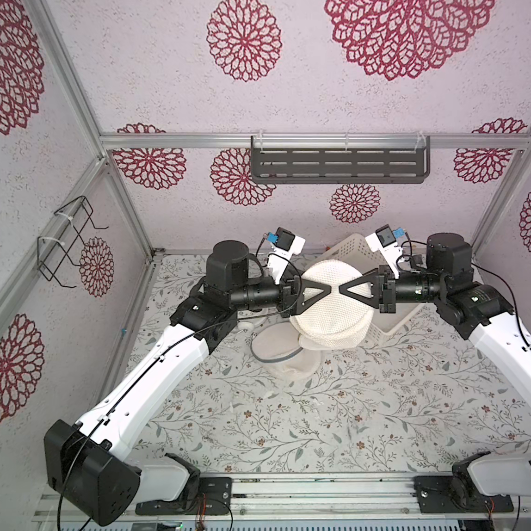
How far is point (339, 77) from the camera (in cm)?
84.9
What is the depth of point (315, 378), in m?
0.931
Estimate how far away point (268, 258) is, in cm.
59.4
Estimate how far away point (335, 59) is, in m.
0.819
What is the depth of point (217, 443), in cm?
82.9
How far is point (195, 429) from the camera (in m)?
0.847
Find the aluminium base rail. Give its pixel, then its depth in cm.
(364, 500), 75.6 cm
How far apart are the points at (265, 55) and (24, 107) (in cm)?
52.7
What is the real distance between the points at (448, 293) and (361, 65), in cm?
61.1
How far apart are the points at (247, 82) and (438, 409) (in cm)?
95.6
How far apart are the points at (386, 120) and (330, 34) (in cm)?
26.0
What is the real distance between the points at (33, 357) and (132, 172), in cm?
57.8
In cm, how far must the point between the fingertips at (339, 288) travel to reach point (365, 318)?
7.5
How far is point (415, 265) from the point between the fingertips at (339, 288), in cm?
14.2
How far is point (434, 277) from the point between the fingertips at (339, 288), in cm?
16.8
